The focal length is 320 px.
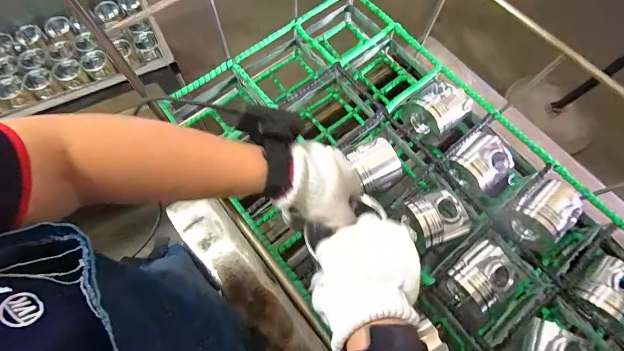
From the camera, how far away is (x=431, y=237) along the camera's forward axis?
1.754 ft

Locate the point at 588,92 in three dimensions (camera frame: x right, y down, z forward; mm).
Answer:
(1172, -353, 1373)

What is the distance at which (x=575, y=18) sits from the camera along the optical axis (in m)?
1.69

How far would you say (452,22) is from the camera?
1.77m

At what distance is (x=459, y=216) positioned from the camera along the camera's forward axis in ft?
1.73

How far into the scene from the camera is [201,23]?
67.56 inches

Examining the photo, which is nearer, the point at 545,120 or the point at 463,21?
the point at 545,120

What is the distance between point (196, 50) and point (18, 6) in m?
0.74

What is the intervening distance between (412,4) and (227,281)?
2.20m

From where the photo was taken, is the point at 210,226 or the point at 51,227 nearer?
the point at 51,227

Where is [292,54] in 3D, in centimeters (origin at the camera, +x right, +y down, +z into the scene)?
(-4.4, -27.9, 74.4)

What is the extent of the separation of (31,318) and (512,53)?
2.09 metres

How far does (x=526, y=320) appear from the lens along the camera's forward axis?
0.50 m

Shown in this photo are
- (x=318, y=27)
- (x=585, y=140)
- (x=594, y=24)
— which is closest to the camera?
(x=318, y=27)

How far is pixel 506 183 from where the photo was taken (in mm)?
634

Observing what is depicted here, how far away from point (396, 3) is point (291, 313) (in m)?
2.21

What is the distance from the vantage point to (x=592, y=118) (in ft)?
4.59

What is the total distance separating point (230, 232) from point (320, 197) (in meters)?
0.30

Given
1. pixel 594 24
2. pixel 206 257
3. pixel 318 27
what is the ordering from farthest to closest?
pixel 594 24 → pixel 318 27 → pixel 206 257

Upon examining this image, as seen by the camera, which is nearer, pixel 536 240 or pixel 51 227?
pixel 51 227

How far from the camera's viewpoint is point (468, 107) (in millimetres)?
630

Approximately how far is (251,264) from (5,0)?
4.777ft

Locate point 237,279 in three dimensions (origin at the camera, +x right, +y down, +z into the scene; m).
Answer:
(-0.125, 0.176, 0.548)
